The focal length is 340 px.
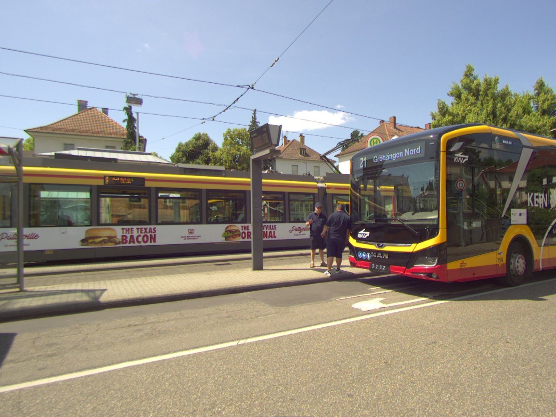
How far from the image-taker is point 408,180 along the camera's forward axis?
21.7ft

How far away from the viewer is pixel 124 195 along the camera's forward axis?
11494 millimetres

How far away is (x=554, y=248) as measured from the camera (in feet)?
26.1

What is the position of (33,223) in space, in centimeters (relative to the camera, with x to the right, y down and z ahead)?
(-873, 53, 1241)

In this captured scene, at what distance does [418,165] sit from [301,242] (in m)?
8.88

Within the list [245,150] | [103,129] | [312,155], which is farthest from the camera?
[312,155]

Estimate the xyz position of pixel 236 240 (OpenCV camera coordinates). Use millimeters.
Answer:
(-1610, 1216, 13365)

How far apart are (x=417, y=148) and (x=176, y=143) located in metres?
71.9

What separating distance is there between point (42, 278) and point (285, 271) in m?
5.90

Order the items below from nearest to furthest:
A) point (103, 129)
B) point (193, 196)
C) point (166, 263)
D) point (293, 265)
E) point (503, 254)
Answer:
point (503, 254), point (293, 265), point (166, 263), point (193, 196), point (103, 129)

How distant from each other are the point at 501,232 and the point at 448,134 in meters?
2.43

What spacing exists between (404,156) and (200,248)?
8391 millimetres

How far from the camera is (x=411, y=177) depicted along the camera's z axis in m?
6.57

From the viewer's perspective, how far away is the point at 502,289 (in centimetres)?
658

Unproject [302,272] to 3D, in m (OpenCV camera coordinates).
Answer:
(0.60, 1.48, 8.19)

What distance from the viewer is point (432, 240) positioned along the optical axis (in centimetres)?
599

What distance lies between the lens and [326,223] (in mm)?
8062

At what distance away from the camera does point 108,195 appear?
11291mm

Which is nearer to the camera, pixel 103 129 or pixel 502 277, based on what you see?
pixel 502 277

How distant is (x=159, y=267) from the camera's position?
9.88 m

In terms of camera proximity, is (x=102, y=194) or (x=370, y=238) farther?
(x=102, y=194)

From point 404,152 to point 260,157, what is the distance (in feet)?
11.7
